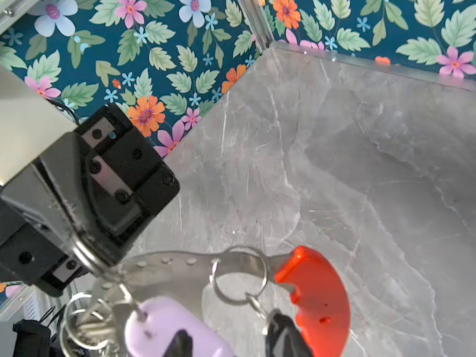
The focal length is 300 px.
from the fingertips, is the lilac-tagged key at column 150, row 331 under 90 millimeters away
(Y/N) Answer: Y
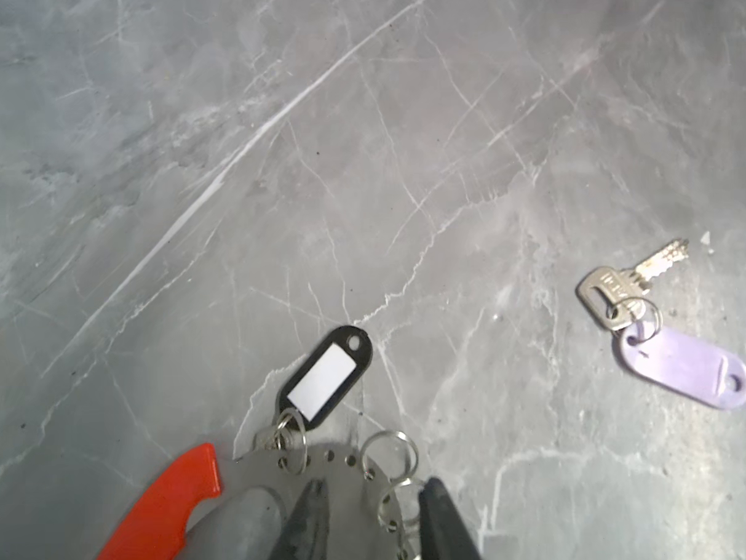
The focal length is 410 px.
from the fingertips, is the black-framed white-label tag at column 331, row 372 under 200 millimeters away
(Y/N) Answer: Y
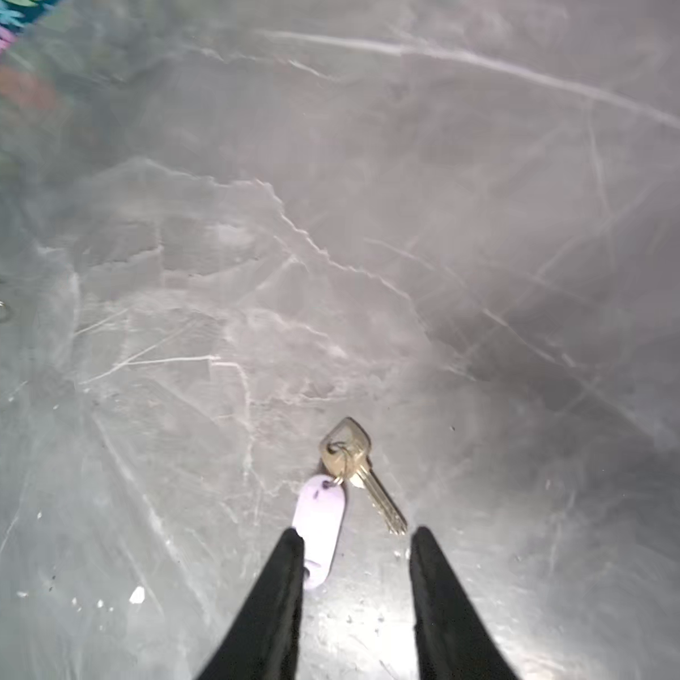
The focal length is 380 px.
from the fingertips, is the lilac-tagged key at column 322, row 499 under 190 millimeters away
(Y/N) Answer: Y
